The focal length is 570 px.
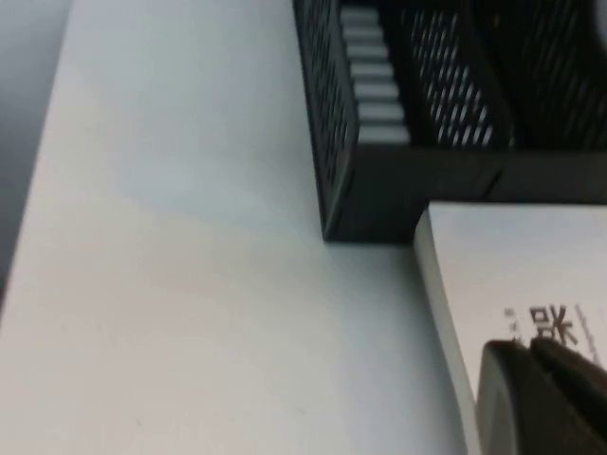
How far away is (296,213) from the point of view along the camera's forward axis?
0.395 meters

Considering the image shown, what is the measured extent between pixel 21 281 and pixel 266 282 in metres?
0.143

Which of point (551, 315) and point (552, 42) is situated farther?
point (552, 42)

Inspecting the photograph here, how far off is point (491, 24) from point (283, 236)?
1.007 feet

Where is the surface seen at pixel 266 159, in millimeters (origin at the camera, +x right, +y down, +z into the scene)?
(-24, -56, 421)

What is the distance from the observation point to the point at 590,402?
0.088 metres

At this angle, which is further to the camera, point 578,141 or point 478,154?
point 578,141

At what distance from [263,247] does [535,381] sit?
11.39 inches

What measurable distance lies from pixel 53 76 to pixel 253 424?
0.433 meters

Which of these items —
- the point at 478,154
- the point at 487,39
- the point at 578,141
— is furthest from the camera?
the point at 487,39

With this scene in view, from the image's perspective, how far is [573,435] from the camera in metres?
0.077

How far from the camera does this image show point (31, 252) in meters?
0.349

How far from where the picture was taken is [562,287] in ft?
1.080

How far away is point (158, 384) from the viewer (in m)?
0.312

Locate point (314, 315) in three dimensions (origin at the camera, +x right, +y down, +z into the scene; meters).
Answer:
(0.009, 0.049, 0.350)

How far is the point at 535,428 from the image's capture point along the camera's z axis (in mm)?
78

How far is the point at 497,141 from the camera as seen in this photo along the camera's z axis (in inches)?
13.37

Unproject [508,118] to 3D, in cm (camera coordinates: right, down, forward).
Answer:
(11.9, -6.7, 32.9)

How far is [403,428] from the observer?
1.034 ft

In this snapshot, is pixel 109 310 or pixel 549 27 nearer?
pixel 109 310

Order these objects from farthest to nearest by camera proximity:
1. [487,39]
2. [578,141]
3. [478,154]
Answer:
[487,39], [578,141], [478,154]

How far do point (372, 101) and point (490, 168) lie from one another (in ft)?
0.553

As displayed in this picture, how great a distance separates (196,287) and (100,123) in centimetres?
15.7
